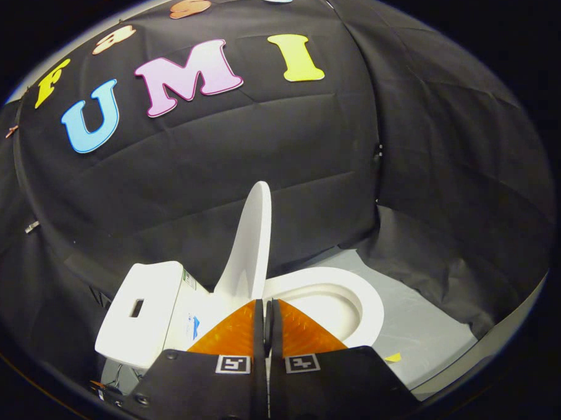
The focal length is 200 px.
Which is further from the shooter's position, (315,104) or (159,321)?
(315,104)

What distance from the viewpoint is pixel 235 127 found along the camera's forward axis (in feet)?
2.099

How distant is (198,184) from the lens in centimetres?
70.4

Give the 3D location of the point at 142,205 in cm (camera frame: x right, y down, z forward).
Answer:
(-54.9, -3.1, 67.6)

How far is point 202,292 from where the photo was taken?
0.497 metres

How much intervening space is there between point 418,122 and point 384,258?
831 mm

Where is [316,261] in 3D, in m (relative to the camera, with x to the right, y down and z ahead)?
(0.211, 0.340, 1.134)

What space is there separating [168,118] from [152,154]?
0.538ft

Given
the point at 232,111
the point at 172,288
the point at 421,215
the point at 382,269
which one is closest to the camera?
the point at 172,288

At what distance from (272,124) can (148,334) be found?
30.99 inches

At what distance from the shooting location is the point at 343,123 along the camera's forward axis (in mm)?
726

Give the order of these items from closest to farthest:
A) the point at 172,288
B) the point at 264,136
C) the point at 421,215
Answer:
the point at 172,288 → the point at 264,136 → the point at 421,215

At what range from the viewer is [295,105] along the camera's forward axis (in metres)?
0.649

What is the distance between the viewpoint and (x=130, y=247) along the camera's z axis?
0.742 meters

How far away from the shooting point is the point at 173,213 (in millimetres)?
729

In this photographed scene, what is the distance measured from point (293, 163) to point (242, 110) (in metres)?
0.298

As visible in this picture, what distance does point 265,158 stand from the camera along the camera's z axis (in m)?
0.718

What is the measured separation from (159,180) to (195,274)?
0.564 metres

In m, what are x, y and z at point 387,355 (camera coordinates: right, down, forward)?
(0.452, 0.657, 0.514)

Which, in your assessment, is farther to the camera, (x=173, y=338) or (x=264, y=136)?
(x=264, y=136)

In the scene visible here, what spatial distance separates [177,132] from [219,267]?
2.381 ft

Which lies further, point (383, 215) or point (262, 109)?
point (383, 215)

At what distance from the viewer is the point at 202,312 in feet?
1.472
